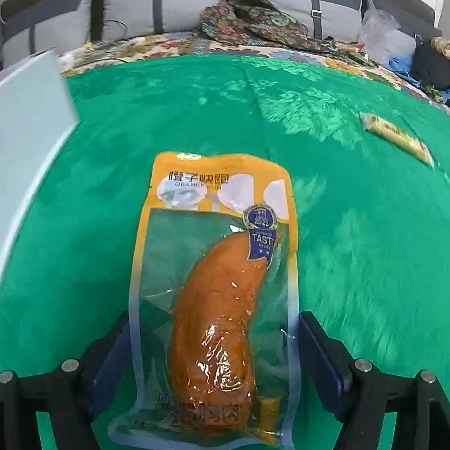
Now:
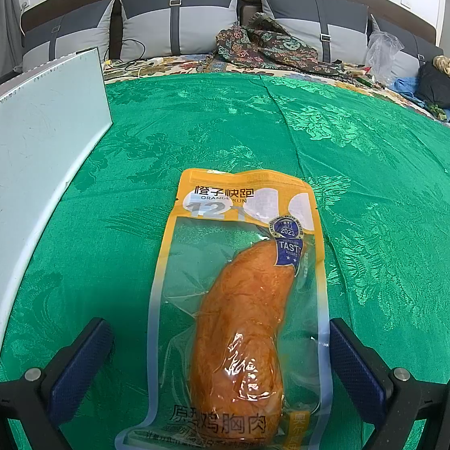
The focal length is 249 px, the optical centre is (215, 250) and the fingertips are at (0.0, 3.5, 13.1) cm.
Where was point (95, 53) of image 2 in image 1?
[55, 55]
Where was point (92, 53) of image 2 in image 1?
[52, 55]
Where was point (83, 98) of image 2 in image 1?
[45, 99]
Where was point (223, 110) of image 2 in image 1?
[193, 101]
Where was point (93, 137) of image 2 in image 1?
[62, 133]
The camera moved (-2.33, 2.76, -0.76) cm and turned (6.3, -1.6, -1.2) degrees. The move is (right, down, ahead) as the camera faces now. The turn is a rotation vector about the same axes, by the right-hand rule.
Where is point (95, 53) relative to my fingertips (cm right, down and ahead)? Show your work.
Match in image 1: (55, 55)
Lens distortion: too large to triangulate
Depth ≈ 17.0 cm
Right of the camera ≈ -12.2 cm
Down from the camera ≈ -19.9 cm
From the fingertips = (right, down, depth) − fingertips = (-12.2, -19.9, 17.0) − (0.0, 3.5, 13.1) = (-12.2, -23.4, 3.9) cm
Would closing now pinch that exact spot? no
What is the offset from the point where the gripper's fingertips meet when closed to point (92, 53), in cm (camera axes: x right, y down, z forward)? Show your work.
Match in image 1: (52, 55)
Lens distortion: too large to triangulate
Depth ≈ 16.5 cm
Right of the camera ≈ -12.2 cm
Down from the camera ≈ -19.5 cm
From the fingertips = (right, down, depth) − fingertips = (-12.2, -19.5, 16.5) − (0.0, 3.5, 13.1) = (-12.2, -23.0, 3.4) cm
Would closing now pinch that exact spot? no
